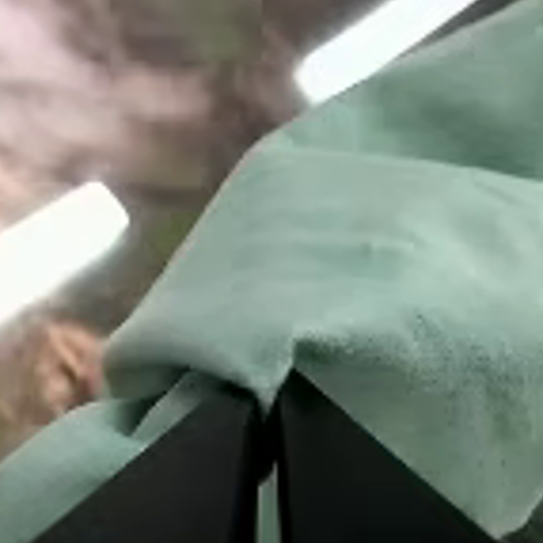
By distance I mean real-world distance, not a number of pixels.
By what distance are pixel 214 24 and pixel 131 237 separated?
20.7cm

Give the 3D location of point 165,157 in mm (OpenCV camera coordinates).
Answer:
(-78, -84, 671)

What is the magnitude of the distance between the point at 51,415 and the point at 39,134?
198mm

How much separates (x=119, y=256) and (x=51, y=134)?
0.325 ft

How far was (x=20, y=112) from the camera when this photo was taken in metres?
0.630

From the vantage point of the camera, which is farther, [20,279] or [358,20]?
[358,20]

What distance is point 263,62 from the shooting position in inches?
29.09

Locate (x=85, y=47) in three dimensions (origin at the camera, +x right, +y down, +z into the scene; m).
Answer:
(-0.138, -0.166, 0.671)

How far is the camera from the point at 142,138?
2.181ft

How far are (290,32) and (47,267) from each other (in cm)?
30.5

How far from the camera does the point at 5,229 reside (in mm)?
595

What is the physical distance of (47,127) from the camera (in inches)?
24.98

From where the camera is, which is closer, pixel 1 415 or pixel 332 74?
pixel 1 415

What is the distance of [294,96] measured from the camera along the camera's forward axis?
742 mm

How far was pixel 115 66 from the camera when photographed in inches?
26.62

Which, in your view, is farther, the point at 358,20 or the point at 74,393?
the point at 358,20

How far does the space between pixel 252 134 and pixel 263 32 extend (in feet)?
0.329

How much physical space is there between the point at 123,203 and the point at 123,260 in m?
0.044

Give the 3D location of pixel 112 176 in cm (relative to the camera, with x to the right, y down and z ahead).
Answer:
(-11.3, -6.7, 64.5)

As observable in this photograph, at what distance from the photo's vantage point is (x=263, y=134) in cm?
71.4

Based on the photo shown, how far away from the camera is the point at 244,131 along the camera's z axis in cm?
71.1
